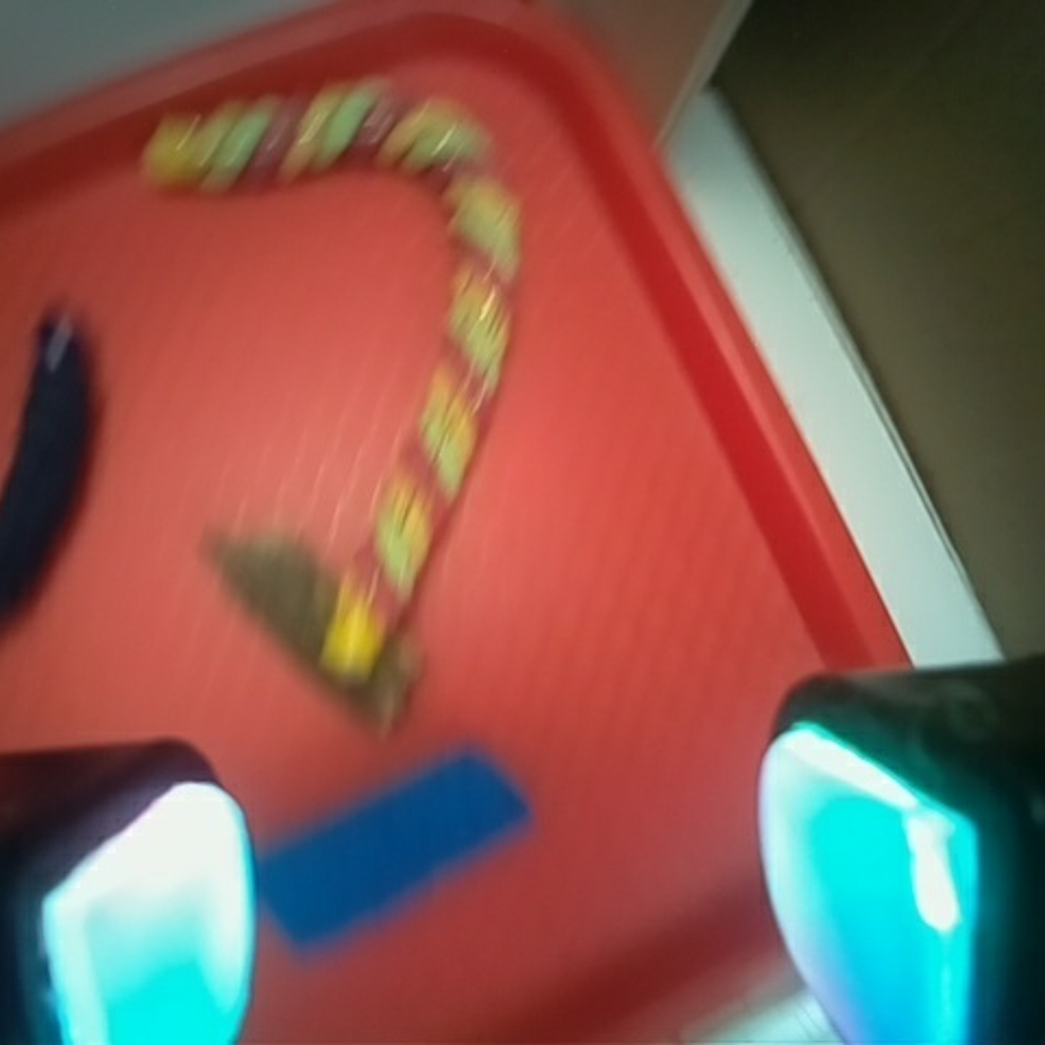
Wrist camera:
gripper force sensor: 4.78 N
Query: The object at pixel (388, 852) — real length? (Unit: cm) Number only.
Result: 7.5
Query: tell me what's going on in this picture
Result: a robot gripper is over a red tray holding a twisted rope and a few other small items, and the shot is a bit blurry.
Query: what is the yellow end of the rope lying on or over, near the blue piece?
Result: the brownish flat piece
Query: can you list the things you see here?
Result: there's a red tray, a twisted multicoloured rope, a blue rectangular piece, a brownish flat piece, a dark curved object and two gripper fingers.
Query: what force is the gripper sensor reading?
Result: 4.78 N
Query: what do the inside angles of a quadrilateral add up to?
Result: 360 degrees
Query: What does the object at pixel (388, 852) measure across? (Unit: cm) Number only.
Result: 3.0
